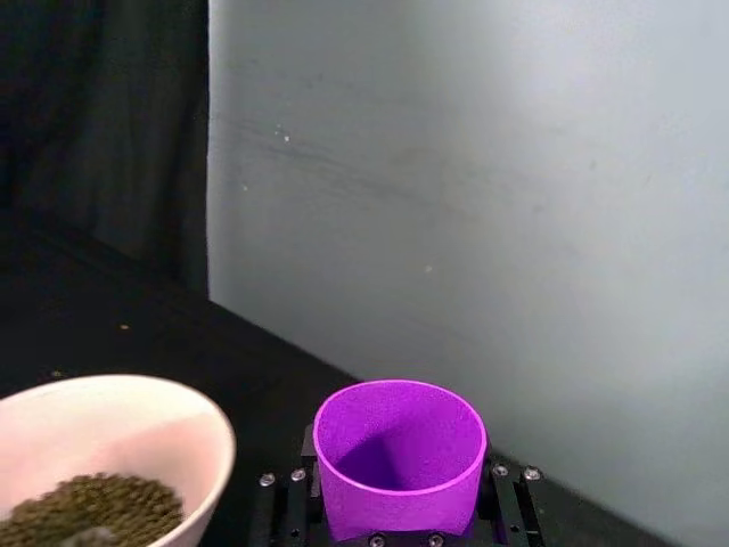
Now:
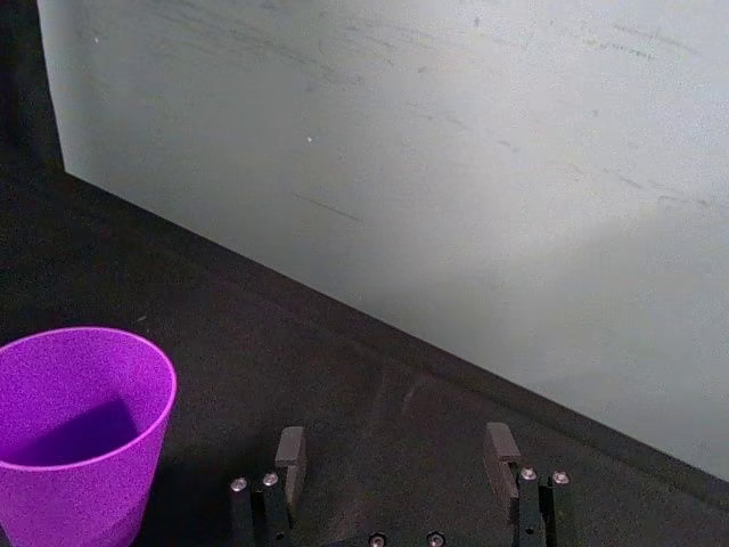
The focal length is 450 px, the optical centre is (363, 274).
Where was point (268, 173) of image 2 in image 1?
[388, 299]
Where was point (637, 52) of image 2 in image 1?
out of view
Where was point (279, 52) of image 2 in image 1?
[403, 196]
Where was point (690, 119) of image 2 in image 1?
out of view
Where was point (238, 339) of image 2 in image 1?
hidden
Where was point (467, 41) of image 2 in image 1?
[583, 182]
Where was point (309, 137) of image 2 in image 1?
[428, 266]
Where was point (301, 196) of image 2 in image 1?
[420, 320]
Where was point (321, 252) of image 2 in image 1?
[439, 373]
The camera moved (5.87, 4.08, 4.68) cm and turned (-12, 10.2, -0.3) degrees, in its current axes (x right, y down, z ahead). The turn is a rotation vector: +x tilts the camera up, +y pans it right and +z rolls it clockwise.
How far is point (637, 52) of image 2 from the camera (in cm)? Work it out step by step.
In image 1: out of view, so can't triangulate
Estimated depth: about 49.1 cm
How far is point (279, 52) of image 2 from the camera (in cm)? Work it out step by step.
In image 1: (403, 196)
Lens distortion: small
Without the rotation = (403, 196) rotated by (12, -10.2, 0.3) degrees = (323, 93)
Parallax in x = 323 - 279 = 44 px
Pixels from centre = 323 - 363 = -40 px
Depth = (focal length * move right - pixels from centre * move ahead) / parallax = (450 * 5.87 - (-40) * 4.68) / 44 = (2641.5 - (-187.2)) / 44 = 2828.7 / 44 = 64.3 cm
